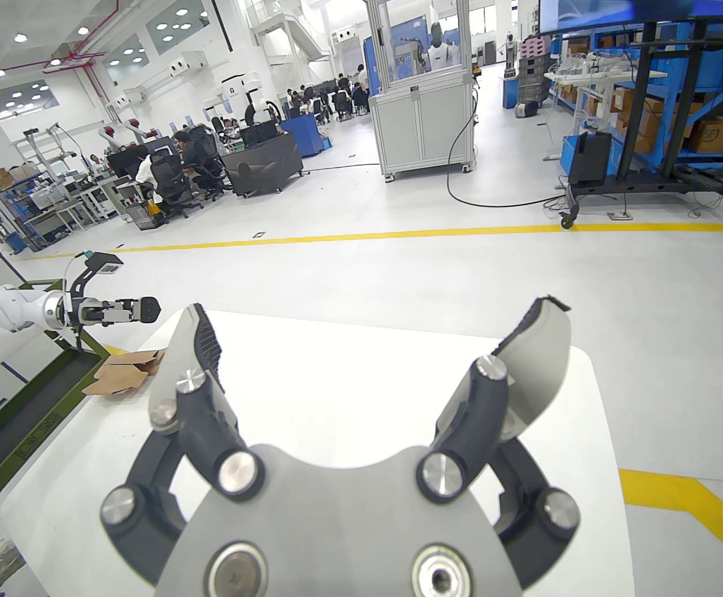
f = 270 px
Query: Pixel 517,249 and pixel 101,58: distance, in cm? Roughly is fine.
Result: 722cm
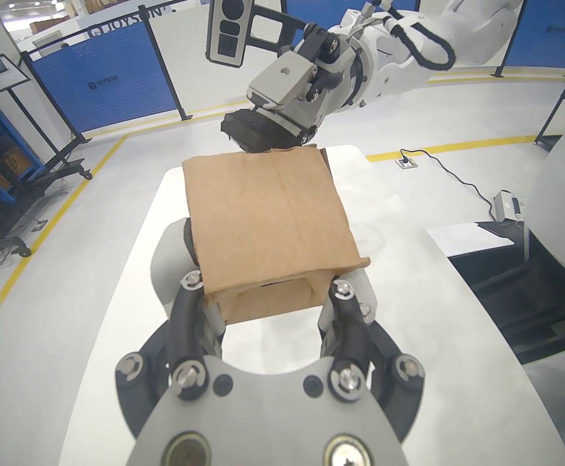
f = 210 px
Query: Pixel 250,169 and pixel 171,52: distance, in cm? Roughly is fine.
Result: 317cm
